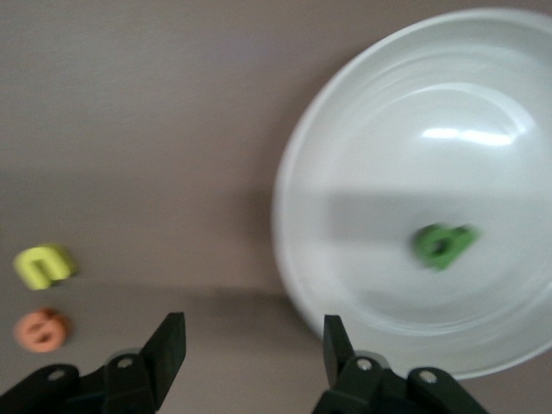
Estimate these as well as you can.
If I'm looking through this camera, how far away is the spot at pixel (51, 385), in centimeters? Its depth is about 9.9 centimeters.
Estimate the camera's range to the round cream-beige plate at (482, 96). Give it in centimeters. It's roughly 18.1 centimeters from the lens.
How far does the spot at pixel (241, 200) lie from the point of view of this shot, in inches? The camera is 7.7 inches from the spot at pixel (241, 200).
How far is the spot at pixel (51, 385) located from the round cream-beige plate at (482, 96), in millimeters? Roughly 229 millimeters in a straight line.
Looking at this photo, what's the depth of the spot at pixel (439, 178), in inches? It's 7.5 inches away.
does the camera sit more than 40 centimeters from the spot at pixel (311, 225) nope
